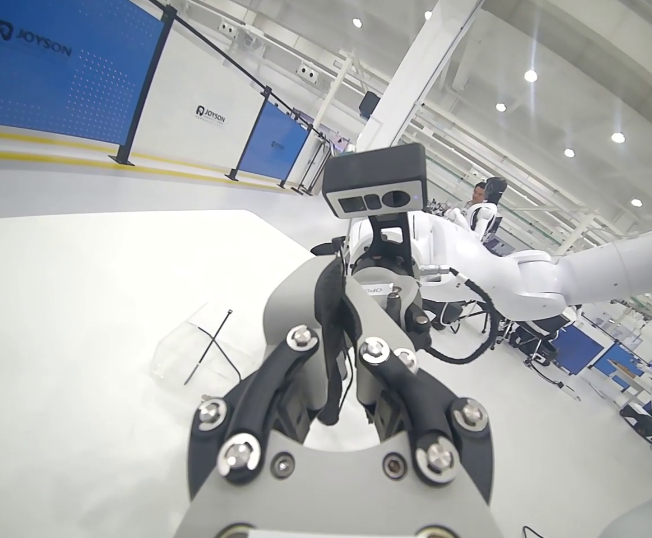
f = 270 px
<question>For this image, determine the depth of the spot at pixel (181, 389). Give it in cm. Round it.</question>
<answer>It's roughly 27 centimeters from the lens.</answer>
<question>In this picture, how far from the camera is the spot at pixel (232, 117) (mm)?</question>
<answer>It's 2791 millimeters away.</answer>
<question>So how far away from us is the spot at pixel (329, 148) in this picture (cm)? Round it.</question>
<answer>Around 446 centimeters.</answer>
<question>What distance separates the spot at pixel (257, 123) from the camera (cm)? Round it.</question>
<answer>About 315 centimeters.</answer>
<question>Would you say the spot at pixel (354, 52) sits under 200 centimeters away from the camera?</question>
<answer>Nope.</answer>
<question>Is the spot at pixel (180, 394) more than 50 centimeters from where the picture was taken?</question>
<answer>Nope.</answer>
